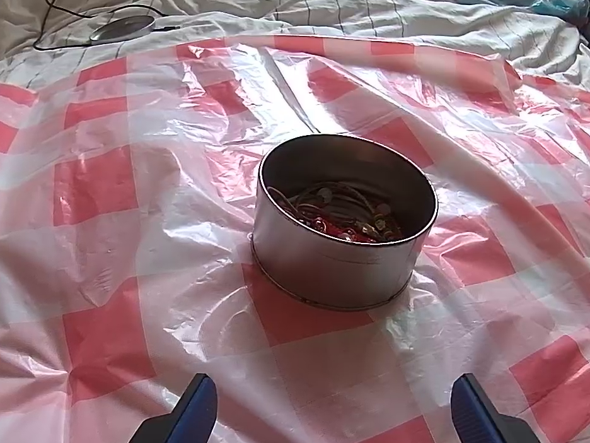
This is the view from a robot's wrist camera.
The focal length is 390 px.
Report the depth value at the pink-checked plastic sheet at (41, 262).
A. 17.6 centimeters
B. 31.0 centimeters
A. 17.6 centimeters
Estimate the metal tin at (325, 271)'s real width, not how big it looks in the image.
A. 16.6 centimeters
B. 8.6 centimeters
B. 8.6 centimeters
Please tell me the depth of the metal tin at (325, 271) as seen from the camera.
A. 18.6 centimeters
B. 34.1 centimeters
A. 18.6 centimeters
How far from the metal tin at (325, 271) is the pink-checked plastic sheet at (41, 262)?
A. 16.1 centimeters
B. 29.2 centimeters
A. 16.1 centimeters
